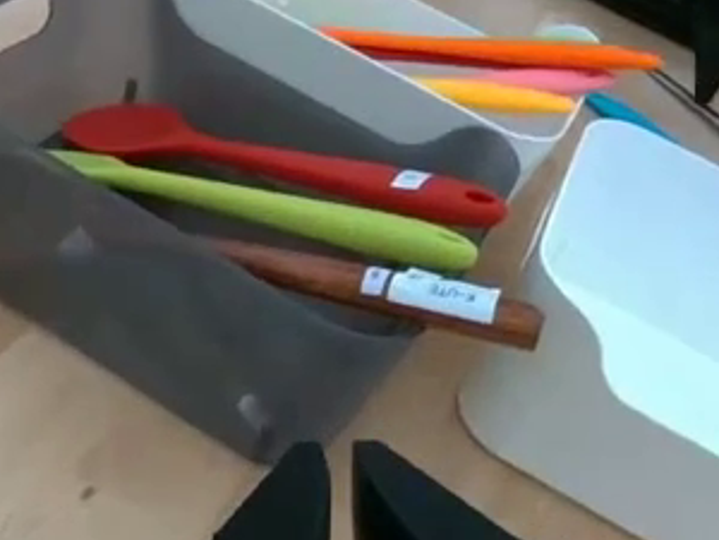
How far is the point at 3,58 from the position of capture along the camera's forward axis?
29.3 centimetres

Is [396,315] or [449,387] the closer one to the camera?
[396,315]

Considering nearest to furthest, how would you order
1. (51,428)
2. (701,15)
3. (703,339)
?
1. (51,428)
2. (703,339)
3. (701,15)

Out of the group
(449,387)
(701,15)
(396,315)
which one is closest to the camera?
(396,315)

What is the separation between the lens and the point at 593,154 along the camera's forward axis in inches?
13.68

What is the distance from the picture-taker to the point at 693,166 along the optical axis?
13.57 inches

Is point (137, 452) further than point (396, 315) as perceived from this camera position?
Yes

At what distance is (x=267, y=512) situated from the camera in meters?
0.079

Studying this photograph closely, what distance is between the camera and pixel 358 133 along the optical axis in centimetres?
32.3

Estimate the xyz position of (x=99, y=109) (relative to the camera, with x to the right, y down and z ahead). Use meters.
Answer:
(-0.117, -0.072, 0.342)

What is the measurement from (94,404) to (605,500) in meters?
0.184

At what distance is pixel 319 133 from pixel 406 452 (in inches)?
5.33

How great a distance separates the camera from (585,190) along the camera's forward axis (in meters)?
0.363

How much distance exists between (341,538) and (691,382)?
19.8 centimetres

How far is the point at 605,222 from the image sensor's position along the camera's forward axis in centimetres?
36.9

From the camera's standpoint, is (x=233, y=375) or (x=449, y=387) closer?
(x=233, y=375)

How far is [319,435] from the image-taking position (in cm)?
24.8

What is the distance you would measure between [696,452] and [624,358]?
0.109m

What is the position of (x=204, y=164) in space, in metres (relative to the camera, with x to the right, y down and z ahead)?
(-0.061, -0.041, 0.302)

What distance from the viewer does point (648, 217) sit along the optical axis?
362 millimetres

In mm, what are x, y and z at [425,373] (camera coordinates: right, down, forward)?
(25, 42, 316)

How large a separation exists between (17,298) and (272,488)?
20.5 centimetres
